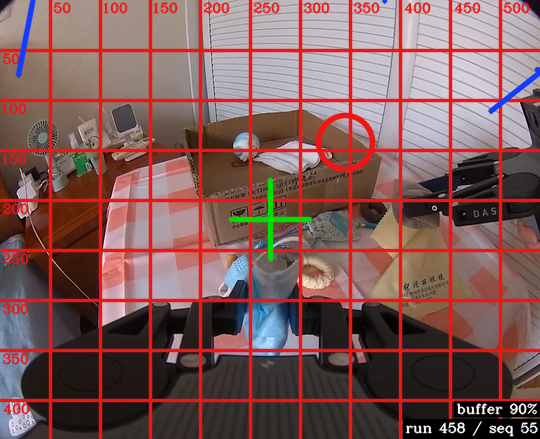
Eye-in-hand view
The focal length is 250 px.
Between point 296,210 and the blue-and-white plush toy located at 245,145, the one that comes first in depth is point 296,210.
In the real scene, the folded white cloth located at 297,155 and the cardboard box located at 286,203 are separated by 16 cm, point to point.
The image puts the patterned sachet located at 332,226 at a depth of 30 cm.
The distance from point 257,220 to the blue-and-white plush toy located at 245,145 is 17 cm.
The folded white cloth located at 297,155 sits 42 cm from the camera.
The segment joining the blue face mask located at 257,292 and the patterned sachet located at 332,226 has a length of 20 cm.
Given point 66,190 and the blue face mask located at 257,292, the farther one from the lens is point 66,190.
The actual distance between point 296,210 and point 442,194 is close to 18 cm.
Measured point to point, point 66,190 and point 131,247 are 44 cm apart.
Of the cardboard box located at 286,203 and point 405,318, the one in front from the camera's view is point 405,318.
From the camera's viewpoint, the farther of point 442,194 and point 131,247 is point 131,247.
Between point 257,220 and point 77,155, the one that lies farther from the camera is point 77,155.
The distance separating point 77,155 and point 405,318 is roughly 77 cm.
